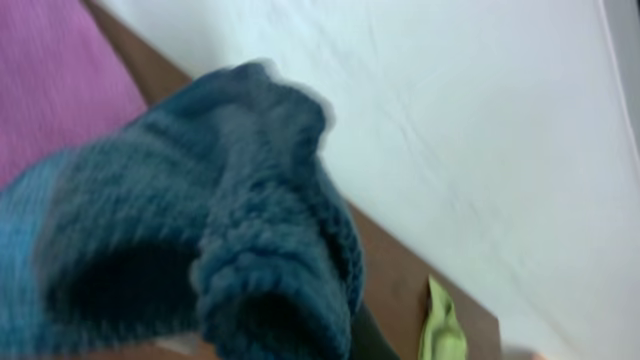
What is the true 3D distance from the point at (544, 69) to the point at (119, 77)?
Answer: 401 mm.
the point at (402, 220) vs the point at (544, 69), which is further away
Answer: The point at (402, 220).
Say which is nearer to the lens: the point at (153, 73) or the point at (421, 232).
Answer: The point at (153, 73).
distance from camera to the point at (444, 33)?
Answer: 293 mm.
